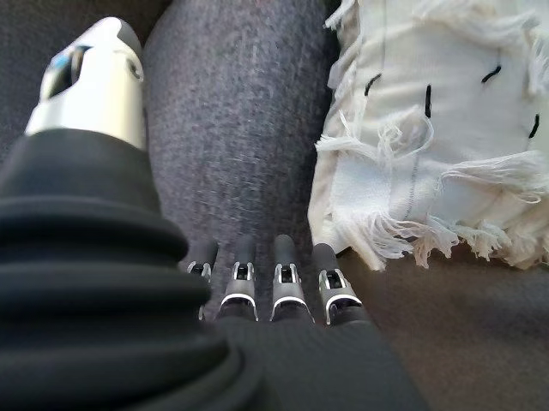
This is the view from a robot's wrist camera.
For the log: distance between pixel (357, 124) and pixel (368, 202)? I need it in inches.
Estimated: 3 inches.
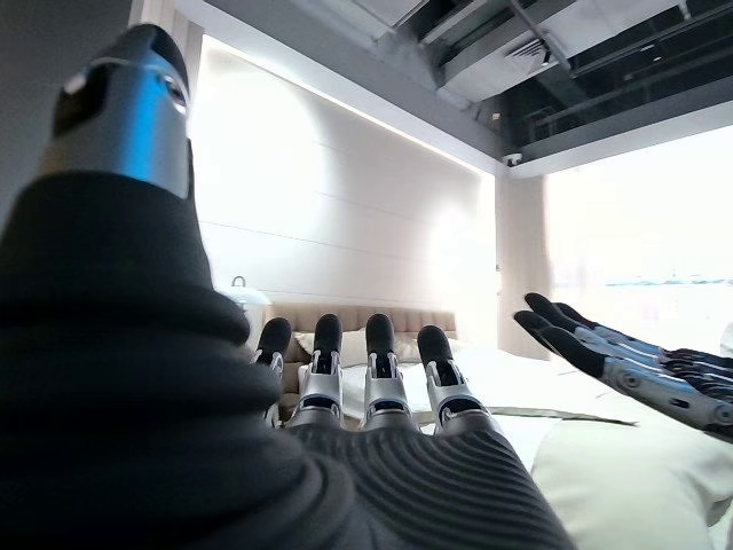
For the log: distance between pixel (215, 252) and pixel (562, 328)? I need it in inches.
Estimated: 89 inches.
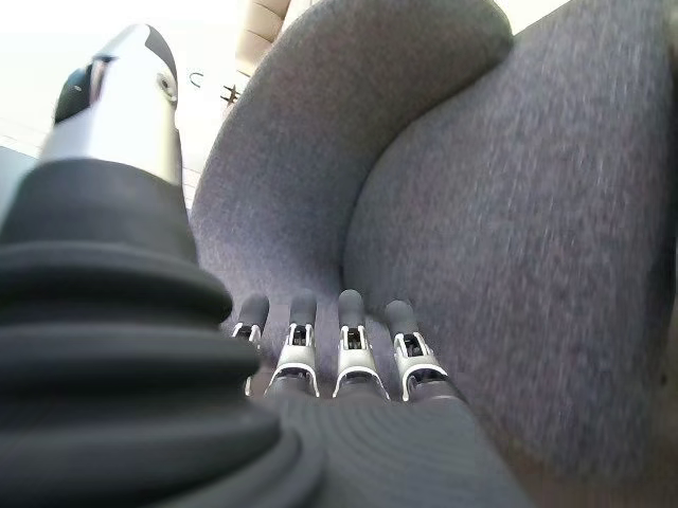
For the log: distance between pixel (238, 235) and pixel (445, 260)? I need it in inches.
Estimated: 18 inches.
